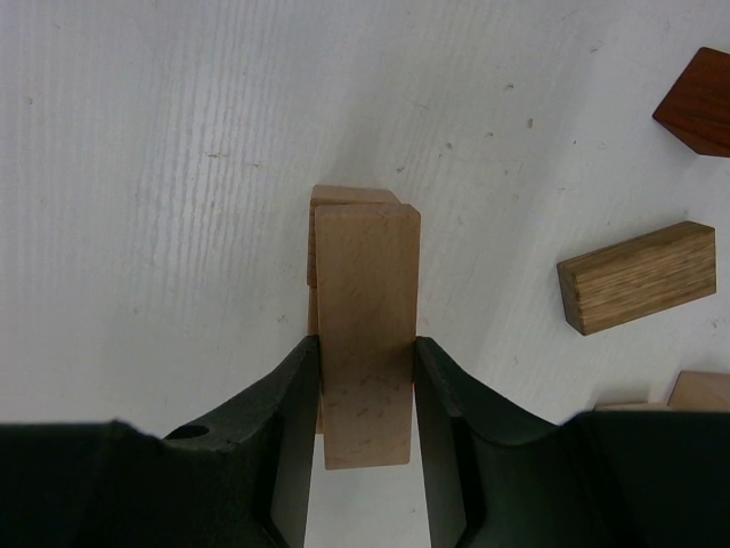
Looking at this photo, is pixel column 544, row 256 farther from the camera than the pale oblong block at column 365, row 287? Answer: Yep.
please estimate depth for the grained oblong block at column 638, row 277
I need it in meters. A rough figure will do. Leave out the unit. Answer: 0.18
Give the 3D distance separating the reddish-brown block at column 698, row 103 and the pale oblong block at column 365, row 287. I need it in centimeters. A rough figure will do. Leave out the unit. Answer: 14
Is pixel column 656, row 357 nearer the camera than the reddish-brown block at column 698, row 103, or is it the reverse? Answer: reddish-brown block at column 698, row 103
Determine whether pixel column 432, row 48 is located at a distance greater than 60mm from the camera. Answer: Yep.
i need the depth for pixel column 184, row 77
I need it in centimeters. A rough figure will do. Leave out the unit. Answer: 15
